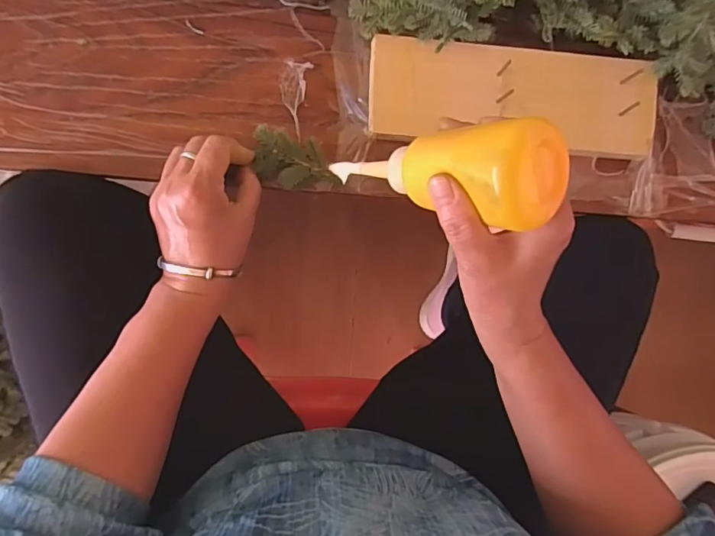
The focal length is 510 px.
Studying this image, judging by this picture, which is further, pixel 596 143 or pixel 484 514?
pixel 596 143

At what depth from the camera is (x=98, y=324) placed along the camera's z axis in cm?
44.6

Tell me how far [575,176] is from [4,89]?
471 millimetres

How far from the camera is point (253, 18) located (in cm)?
41.9

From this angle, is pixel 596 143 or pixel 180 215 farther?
pixel 596 143

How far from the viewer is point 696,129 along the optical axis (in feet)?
1.485

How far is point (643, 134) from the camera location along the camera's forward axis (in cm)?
43.2

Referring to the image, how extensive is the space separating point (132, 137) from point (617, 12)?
0.415 m

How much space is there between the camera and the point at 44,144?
0.408m

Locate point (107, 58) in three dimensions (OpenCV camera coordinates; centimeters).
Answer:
(-20.1, -16.9, 41.1)

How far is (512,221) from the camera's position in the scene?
25.4 cm

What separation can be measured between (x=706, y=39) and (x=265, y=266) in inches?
24.16

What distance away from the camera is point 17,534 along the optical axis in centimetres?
27.6

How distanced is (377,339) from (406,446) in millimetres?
458

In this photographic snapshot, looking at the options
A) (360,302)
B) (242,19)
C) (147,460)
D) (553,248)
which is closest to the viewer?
(553,248)

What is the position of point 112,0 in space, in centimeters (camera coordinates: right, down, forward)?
(-19.7, -21.6, 41.1)

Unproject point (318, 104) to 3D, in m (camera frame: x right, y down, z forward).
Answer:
(-0.033, -0.137, 0.428)

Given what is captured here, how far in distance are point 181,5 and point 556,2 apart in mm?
305

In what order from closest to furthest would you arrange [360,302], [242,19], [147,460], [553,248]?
[553,248]
[147,460]
[242,19]
[360,302]

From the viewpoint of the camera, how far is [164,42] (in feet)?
1.360

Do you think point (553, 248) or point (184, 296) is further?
point (184, 296)

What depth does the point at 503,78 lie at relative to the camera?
0.419 m

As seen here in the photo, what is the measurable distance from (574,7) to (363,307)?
1.788ft
